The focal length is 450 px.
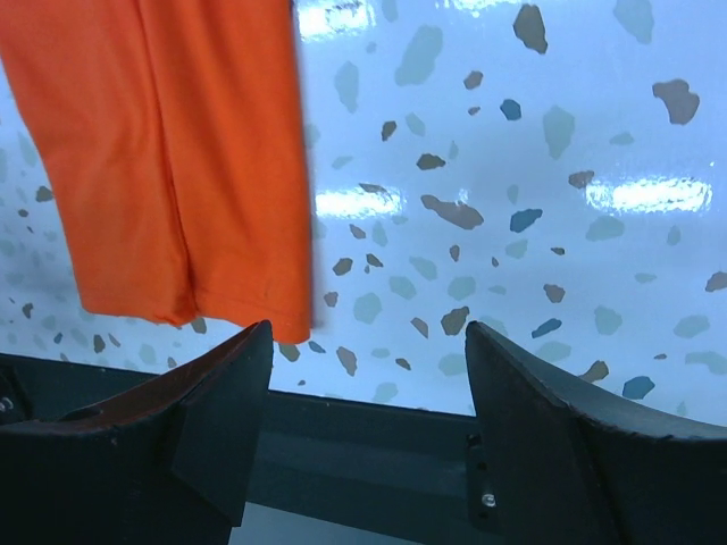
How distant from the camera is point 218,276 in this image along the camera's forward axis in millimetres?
270

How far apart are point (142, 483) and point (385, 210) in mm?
180

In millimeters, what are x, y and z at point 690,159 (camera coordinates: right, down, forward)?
(127, -48, 177)

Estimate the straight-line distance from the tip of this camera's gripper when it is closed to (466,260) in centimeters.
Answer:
9.3

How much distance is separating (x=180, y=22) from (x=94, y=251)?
162 mm

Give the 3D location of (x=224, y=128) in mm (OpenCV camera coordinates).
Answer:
(-77, -79, 232)

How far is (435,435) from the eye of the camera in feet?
0.897

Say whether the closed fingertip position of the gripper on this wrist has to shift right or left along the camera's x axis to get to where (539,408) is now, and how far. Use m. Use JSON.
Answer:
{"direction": "right", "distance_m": 0.033}

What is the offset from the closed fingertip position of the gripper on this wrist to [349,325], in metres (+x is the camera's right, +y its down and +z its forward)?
(-0.012, 0.009, 0.115)

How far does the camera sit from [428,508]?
0.296 m

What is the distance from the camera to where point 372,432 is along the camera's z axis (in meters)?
0.289

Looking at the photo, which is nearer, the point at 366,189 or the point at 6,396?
the point at 366,189

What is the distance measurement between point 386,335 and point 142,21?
8.18 inches

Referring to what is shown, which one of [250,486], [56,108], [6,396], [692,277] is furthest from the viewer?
[6,396]

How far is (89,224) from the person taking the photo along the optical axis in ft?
0.949

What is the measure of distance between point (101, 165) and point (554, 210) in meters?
0.260

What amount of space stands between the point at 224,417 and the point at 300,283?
15.3cm

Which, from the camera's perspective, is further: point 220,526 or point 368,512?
point 368,512

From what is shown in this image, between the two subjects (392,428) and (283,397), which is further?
(283,397)

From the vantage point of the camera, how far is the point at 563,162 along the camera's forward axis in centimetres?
19.2

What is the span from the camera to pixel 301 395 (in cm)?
30.0

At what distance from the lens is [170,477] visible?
0.242 feet

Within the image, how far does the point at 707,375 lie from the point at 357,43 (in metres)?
0.224

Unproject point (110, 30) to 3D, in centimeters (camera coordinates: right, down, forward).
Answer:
(-13.8, -13.2, 23.3)

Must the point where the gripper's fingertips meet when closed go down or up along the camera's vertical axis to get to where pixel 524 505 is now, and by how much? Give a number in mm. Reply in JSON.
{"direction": "down", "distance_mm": 29}

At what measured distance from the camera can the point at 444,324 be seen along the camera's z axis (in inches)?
9.57

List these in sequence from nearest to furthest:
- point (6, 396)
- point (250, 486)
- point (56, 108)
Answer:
point (56, 108)
point (250, 486)
point (6, 396)
